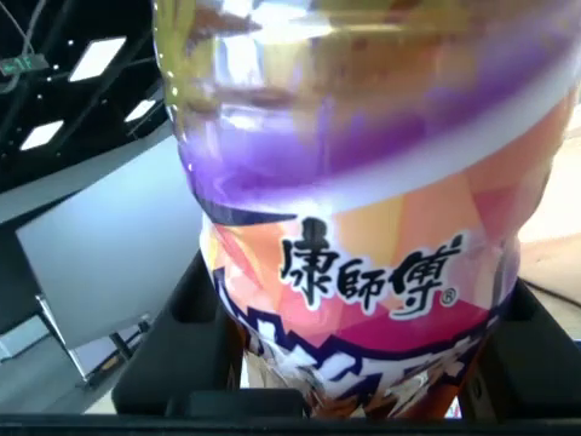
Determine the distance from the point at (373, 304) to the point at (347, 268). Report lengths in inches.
0.3 inches
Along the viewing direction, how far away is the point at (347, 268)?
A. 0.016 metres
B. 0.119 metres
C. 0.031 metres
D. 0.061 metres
D
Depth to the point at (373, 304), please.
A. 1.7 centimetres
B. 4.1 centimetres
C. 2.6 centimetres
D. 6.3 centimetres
D
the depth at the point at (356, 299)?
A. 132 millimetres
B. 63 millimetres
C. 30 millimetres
B
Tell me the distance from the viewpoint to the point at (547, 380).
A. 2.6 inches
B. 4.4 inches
A
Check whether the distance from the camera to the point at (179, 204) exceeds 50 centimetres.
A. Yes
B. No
A
